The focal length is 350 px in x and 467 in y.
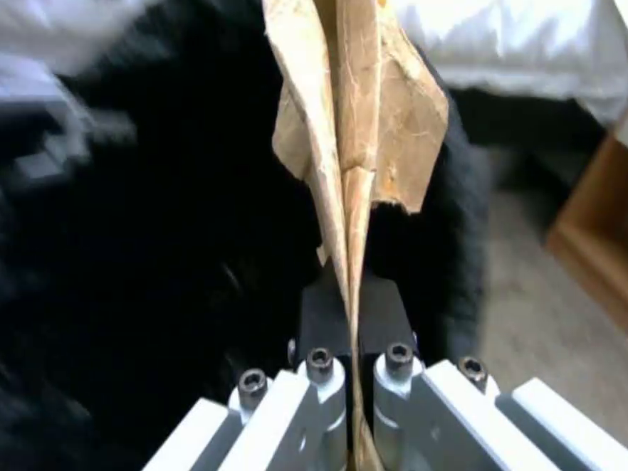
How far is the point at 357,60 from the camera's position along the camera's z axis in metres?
0.114

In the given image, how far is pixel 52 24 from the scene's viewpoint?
0.364m

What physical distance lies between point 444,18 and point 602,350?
66.7cm

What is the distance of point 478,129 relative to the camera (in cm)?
78.4

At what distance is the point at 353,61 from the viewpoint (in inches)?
4.50

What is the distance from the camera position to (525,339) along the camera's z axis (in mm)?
726

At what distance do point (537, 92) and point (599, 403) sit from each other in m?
0.472

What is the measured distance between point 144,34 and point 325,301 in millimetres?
189

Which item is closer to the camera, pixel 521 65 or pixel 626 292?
pixel 521 65

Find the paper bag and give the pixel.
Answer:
[357, 126]

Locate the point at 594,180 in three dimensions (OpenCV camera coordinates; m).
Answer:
(0.718, -0.106, 0.880)

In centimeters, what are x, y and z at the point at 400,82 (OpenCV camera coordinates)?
(3.0, -4.0, 12.2)

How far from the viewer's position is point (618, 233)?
101.2 centimetres

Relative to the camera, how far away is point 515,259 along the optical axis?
3.001 ft

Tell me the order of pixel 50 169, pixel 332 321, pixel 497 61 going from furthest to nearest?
pixel 497 61 > pixel 50 169 > pixel 332 321

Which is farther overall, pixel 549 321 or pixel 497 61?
pixel 549 321

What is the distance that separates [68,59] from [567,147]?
3.677ft

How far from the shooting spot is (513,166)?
3.874 feet
